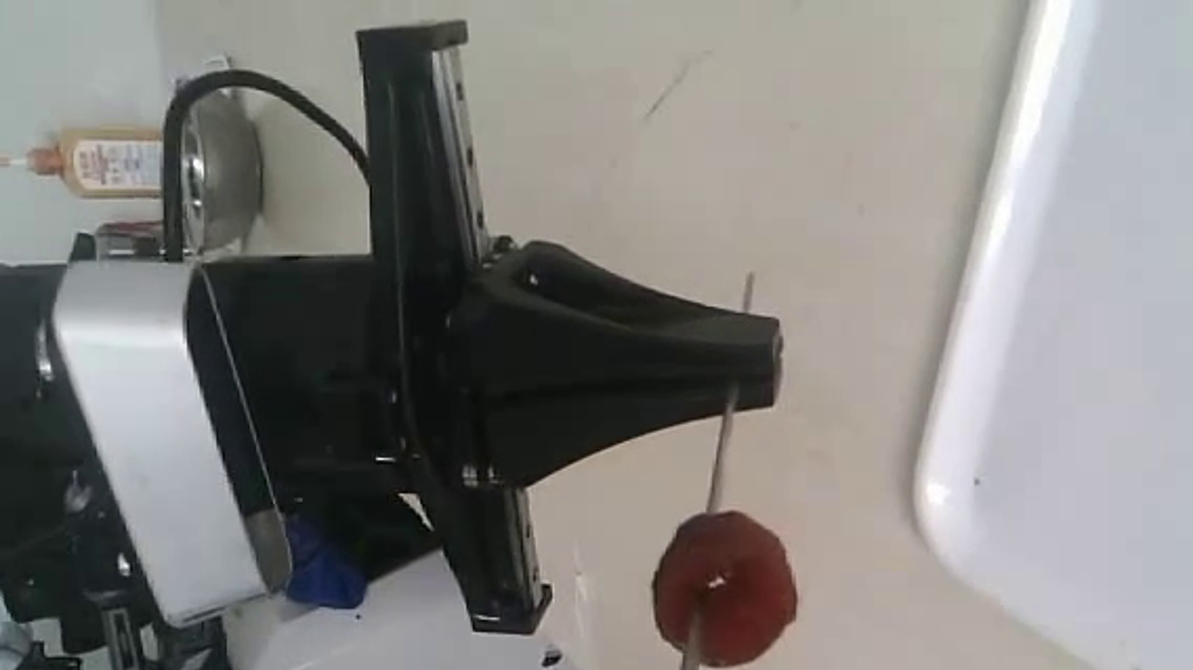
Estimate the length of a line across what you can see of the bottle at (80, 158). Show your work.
Real size ≈ 8.3 cm
Edge pixels: (80, 131), (80, 196)
Size in the image = 196 - 131 = 65 px
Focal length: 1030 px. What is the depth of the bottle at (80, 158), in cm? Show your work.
Depth = focal length × real size / size in the image = 1030 × 8.3 / 65 = 131.5 cm
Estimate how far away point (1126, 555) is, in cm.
32.1
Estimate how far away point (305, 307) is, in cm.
24.6
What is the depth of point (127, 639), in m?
1.12
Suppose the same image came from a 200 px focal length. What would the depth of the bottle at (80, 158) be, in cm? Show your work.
Depth = focal length × real size / size in the image = 200 × 8.3 / 65 = 25.5 cm
